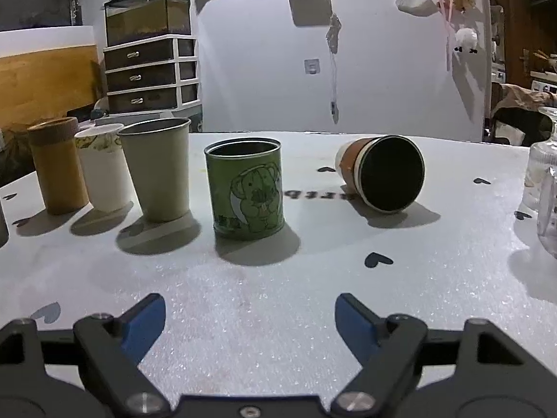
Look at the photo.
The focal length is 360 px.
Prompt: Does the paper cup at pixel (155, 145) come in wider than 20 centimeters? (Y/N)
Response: N.

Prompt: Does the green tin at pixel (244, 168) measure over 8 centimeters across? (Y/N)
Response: N.

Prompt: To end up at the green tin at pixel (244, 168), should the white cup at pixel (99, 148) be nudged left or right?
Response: right

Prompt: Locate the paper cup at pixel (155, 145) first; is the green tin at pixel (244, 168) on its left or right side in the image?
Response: right

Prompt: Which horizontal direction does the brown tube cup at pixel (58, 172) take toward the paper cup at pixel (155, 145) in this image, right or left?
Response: right

